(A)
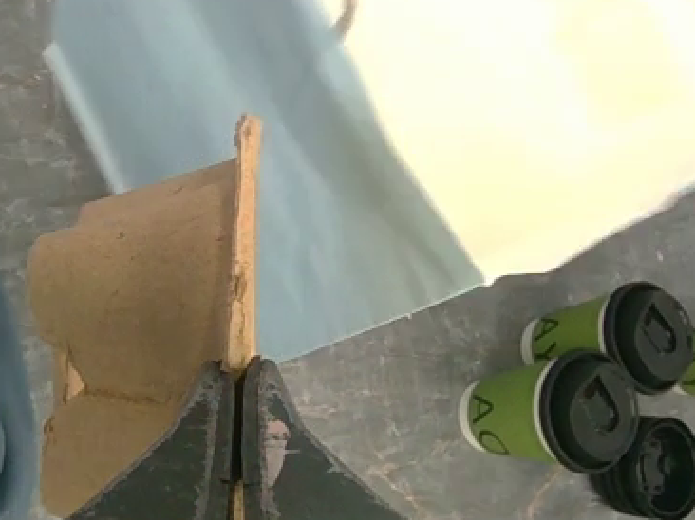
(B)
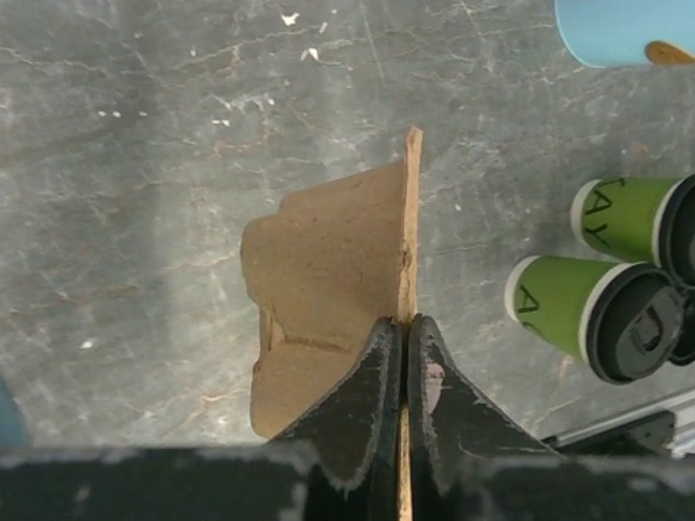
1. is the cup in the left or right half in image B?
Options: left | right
right
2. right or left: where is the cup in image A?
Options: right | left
right
